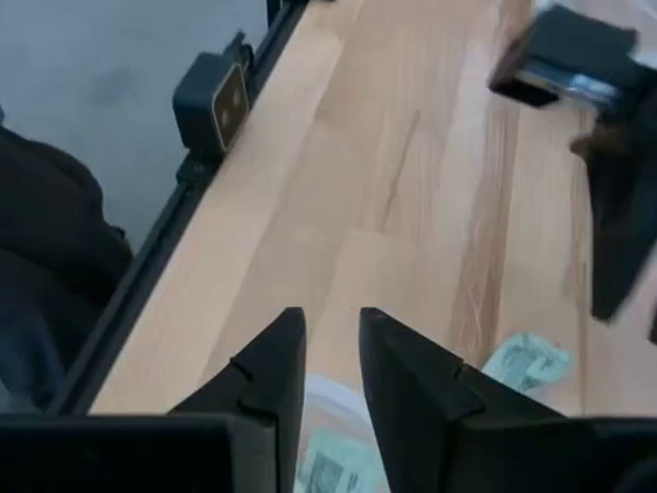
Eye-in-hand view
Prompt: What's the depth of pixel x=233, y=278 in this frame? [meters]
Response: I'd estimate 0.246m.

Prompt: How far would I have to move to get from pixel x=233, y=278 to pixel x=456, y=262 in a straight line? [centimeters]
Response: About 12.9cm apart.

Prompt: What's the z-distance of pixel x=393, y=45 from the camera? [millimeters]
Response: 362mm.

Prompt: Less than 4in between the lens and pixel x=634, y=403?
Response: no

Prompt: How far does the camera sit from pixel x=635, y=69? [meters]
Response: I'd say 0.170m.

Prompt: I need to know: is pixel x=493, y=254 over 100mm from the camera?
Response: yes

